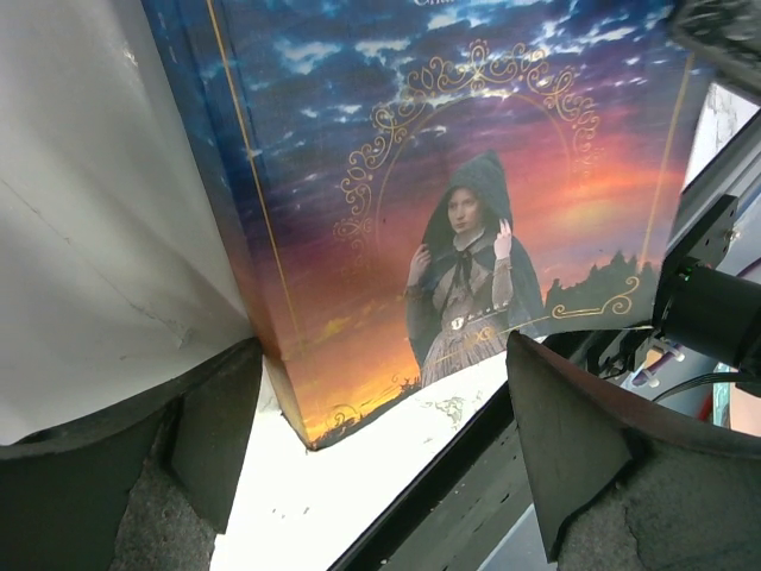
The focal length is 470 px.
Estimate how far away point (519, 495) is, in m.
0.34
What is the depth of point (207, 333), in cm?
13.8
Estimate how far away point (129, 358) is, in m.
0.13
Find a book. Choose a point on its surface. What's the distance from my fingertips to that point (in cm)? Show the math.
Where the fingertips would meet: pixel (381, 346), depth ≈ 14.9 cm
Book: pixel (440, 177), depth ≈ 13.1 cm
Forward = object depth − fingertip depth = 13.1 − 14.9 = -1.8 cm
Right of the fingertips ≈ 1.7 cm
Down from the fingertips ≈ -5.0 cm
Total distance = √(forward² + right² + down²) = √((-1.8)² + 1.7² + (-5.0)²) = 5.6 cm
